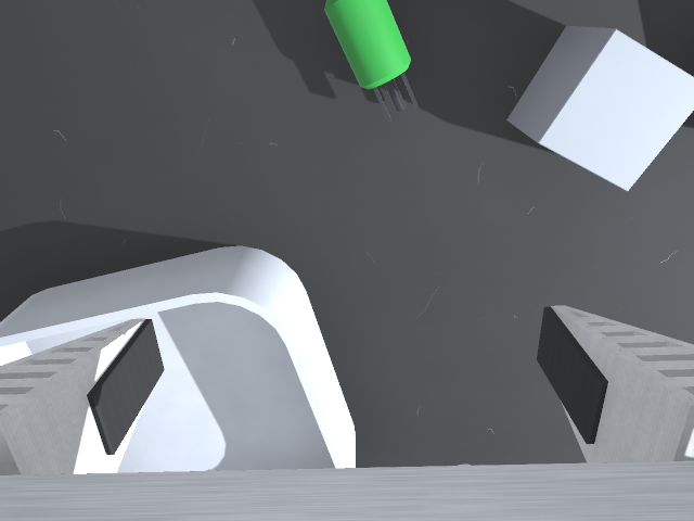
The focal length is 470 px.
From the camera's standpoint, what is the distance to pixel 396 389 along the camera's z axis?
0.987 feet

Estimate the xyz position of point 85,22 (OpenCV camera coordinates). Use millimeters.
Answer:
(-115, -105, 207)

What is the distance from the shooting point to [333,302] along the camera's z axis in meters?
0.271

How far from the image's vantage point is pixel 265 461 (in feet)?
1.086

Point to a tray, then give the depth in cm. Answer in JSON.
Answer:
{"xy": [210, 361], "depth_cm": 29.0}

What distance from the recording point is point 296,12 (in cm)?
20.3

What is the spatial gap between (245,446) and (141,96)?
0.759 ft

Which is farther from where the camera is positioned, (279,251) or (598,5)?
(279,251)

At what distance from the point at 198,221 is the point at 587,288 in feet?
0.710

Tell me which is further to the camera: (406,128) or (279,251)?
(279,251)

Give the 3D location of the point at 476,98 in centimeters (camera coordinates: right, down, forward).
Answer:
(6.0, -7.5, 21.8)

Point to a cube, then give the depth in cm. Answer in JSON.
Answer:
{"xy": [605, 103], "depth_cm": 17.5}

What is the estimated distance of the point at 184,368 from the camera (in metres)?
0.293

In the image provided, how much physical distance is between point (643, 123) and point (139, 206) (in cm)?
23.3

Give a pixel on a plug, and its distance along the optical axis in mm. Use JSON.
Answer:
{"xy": [372, 46], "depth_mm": 185}

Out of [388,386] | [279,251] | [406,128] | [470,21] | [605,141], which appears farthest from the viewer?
[388,386]

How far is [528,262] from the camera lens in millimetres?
256

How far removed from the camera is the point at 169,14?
20.4 cm

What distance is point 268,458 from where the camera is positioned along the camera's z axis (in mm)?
329

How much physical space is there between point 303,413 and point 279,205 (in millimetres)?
143
